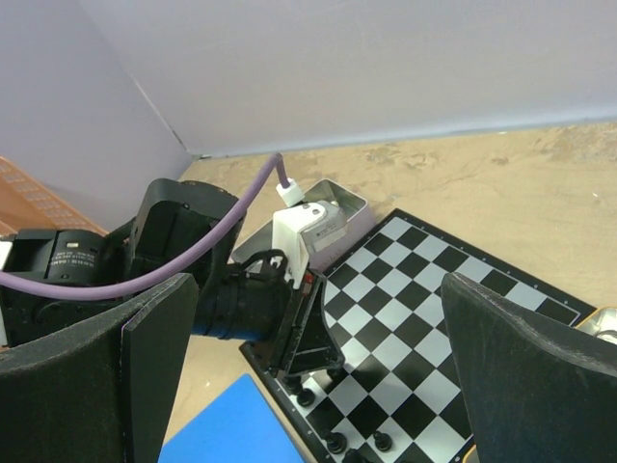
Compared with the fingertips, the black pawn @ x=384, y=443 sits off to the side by 2 inches to the right.
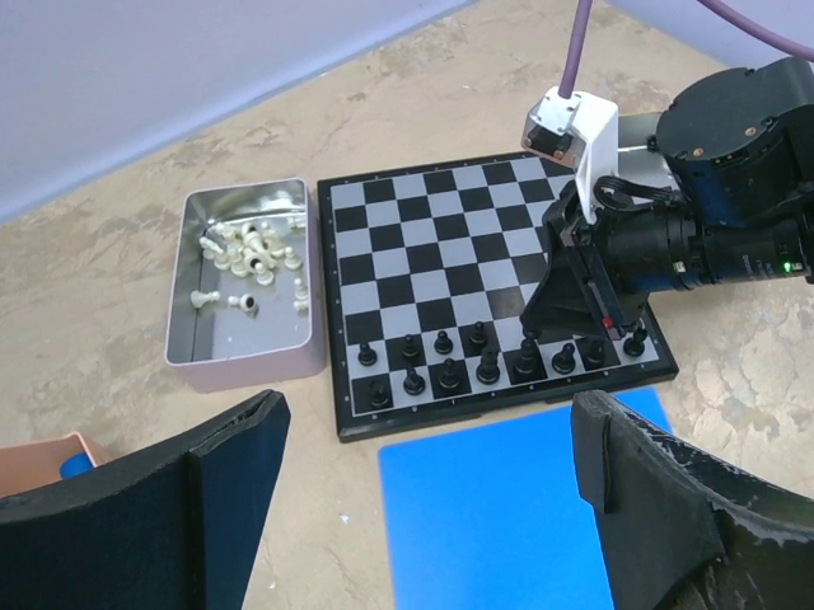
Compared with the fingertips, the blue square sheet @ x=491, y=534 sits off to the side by 1 inch to the right.
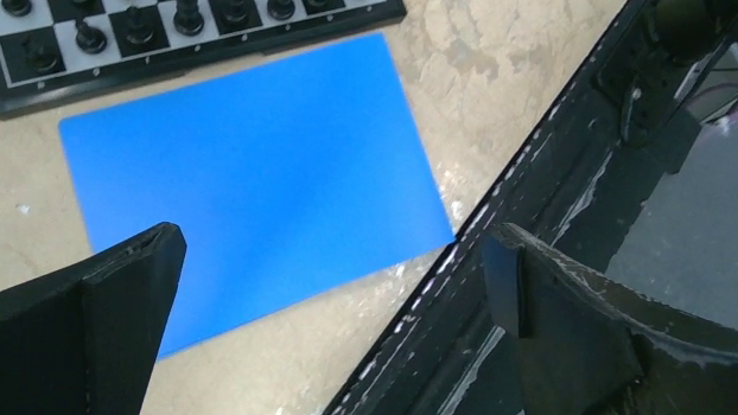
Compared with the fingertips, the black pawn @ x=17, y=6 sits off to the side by 8 inches to the left.
